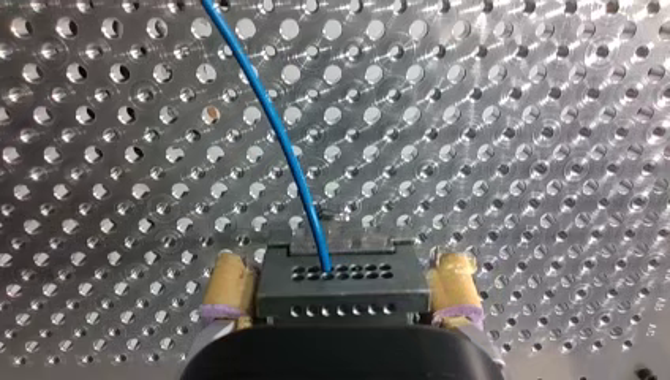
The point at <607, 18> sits 22.3 centimeters from the camera.
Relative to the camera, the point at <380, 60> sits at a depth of 22.5 centimeters.
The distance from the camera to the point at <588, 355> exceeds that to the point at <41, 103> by 8.0 centimeters.
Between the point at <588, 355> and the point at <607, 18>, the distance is 20.5 centimeters.
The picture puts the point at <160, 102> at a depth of 22.8 centimeters.
